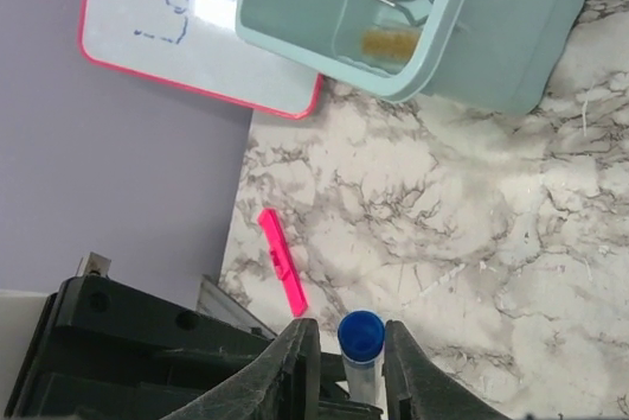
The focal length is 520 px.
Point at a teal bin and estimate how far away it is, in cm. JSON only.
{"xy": [493, 33], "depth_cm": 31.4}
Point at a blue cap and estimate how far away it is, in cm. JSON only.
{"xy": [360, 328], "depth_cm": 15.1}
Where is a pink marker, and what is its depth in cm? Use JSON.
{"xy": [283, 265], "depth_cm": 64.3}
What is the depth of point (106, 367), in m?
0.192
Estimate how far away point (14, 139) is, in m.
0.650
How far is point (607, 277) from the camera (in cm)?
34.1
